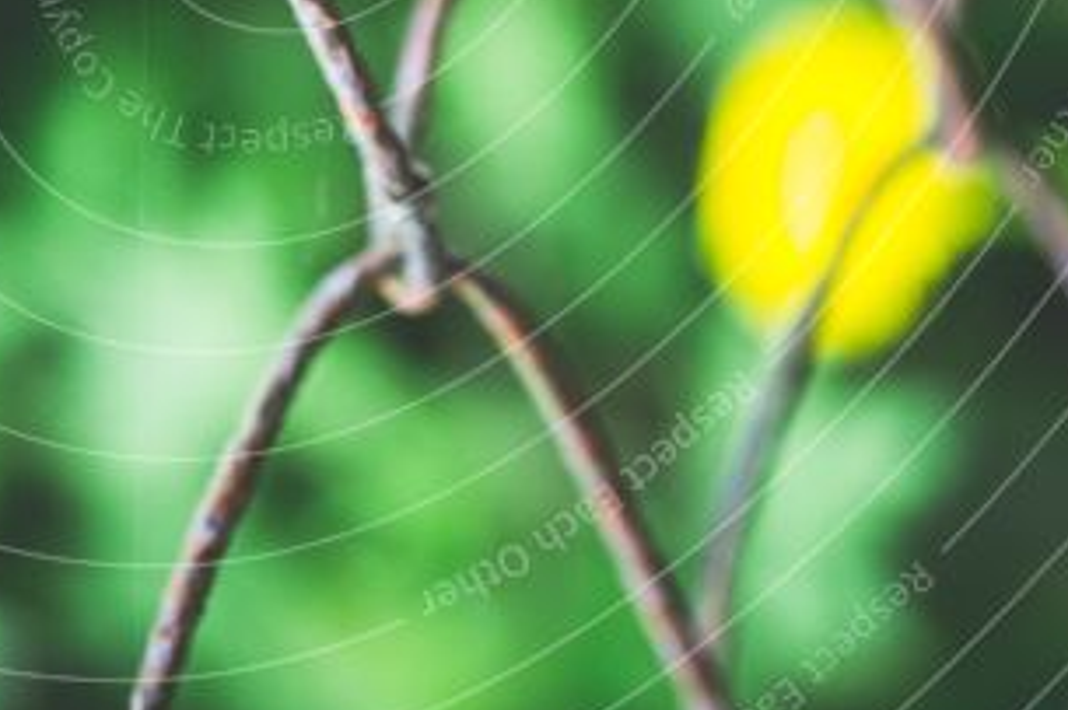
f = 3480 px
pixel (758, 82)–the yellow flower at (835, 180) distance: 1.2 centimeters
camera-to-yellow flower at (835, 180) distance: 34.1 centimeters
lens-to-pixel (758, 82) distance: 34.5 centimeters
depth to pixel (604, 117): 34.3 centimeters
pixel (982, 480) range from camera: 34.6 centimeters
